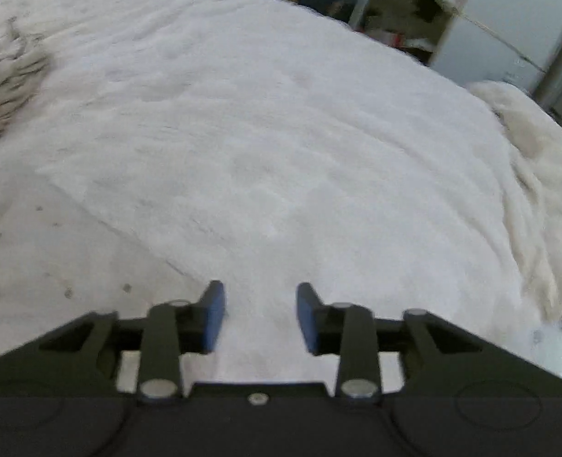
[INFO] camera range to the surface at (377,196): 49 centimetres
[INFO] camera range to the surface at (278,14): 85 centimetres
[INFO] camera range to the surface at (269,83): 60 centimetres
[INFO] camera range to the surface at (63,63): 48 centimetres
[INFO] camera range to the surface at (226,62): 61 centimetres
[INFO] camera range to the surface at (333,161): 51 centimetres
